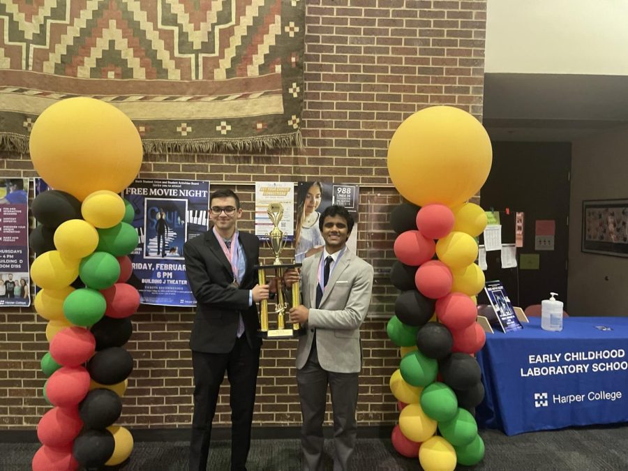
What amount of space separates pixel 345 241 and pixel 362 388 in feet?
4.34

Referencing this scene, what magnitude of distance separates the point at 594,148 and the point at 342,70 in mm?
4365

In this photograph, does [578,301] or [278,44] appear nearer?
[278,44]

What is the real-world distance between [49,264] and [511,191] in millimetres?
5617

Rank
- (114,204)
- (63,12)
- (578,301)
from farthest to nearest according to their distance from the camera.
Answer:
1. (578,301)
2. (63,12)
3. (114,204)

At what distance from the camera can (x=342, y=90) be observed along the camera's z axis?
9.11 feet

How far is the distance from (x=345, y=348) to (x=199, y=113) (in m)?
1.81

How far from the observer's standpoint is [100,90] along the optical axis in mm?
2662

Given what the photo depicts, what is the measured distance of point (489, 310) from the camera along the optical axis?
3039 mm

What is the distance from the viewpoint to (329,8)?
108 inches

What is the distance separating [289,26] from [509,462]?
3.19 meters

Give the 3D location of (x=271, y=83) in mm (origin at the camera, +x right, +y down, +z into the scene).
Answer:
(-291, -1031, 2684)

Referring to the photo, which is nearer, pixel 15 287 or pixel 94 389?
pixel 94 389

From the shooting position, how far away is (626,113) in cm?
430

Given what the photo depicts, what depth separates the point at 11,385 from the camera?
2.79 m

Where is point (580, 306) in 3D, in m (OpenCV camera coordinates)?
(3.73, 1.00, 5.55)

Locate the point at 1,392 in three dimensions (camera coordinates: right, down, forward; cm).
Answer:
(-220, 110, 278)

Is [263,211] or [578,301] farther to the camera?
[578,301]

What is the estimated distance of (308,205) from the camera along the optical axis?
9.07ft

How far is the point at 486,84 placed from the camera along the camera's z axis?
10.8ft

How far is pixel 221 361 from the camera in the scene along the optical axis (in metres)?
2.13

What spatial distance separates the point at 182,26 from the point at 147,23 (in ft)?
0.75

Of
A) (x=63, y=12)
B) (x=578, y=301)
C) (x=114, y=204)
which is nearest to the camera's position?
(x=114, y=204)
